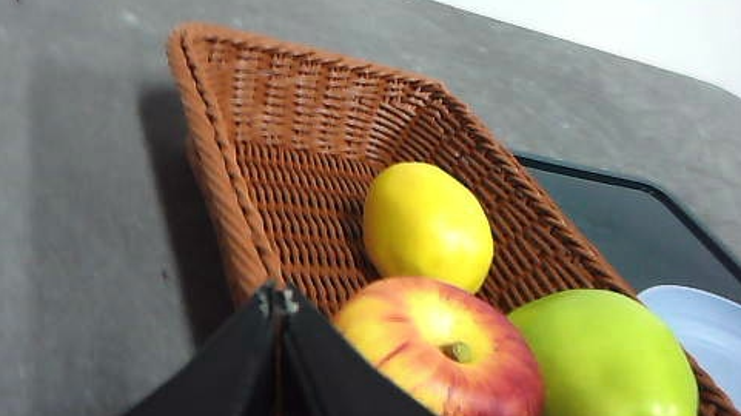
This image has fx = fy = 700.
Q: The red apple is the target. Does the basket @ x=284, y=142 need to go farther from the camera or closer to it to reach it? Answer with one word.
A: closer
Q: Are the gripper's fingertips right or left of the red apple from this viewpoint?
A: left
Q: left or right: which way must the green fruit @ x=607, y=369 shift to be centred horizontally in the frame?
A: left
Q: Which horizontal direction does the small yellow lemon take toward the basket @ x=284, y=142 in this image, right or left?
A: left
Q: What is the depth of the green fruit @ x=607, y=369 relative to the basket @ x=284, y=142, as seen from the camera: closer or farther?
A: closer
